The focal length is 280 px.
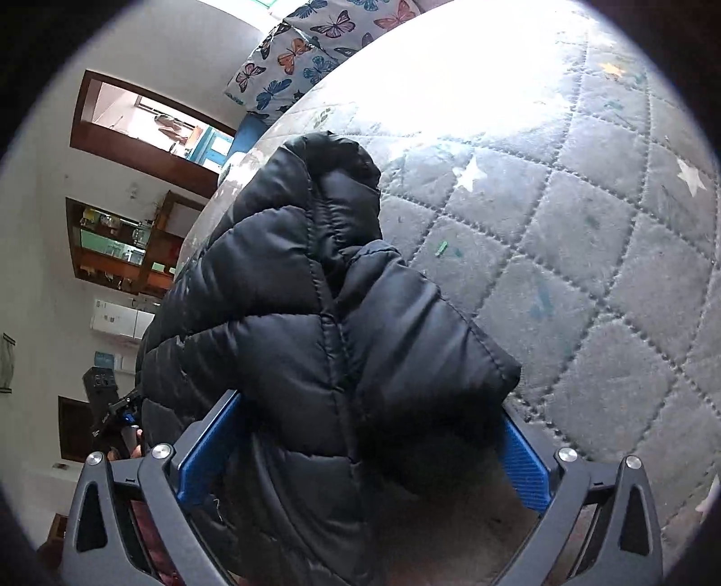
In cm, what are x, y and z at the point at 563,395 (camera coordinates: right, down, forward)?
(8.0, 3.2, 8.5)

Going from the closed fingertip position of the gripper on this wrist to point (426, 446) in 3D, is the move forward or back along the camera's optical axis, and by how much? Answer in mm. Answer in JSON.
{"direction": "back", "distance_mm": 33}

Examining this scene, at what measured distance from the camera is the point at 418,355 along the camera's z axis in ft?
0.285

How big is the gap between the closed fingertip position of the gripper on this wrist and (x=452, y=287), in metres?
0.066

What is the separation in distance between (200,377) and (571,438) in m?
0.167

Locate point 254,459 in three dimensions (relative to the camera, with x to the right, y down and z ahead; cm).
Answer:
(-4.2, 5.8, 9.5)

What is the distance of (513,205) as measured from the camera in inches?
4.51

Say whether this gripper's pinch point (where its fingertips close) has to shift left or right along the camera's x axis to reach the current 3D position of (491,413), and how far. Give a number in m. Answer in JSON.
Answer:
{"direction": "right", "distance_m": 0.046}

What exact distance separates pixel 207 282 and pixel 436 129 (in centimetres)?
17.8

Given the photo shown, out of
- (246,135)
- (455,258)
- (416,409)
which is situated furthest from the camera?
(246,135)

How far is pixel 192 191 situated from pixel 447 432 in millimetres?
3289

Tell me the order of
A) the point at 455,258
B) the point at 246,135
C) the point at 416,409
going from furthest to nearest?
1. the point at 246,135
2. the point at 455,258
3. the point at 416,409

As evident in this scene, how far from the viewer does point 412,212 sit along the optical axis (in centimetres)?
15.9

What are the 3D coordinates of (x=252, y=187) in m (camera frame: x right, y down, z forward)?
(-0.051, -0.060, 0.114)

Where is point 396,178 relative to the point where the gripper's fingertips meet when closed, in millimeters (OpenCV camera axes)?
(24, -131, 47)

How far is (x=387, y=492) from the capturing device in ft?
0.329

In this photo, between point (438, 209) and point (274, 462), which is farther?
point (438, 209)

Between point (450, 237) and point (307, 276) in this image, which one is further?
point (450, 237)

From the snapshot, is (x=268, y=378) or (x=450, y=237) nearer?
(x=268, y=378)

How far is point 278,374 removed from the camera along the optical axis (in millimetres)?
91

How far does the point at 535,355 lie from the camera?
0.096m

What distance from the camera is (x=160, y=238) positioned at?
92.52 inches

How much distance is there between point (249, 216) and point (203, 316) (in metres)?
0.051

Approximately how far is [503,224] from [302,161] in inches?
3.91

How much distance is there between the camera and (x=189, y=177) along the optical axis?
7.589 ft

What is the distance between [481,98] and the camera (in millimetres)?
139

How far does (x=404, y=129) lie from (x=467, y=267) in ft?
0.450
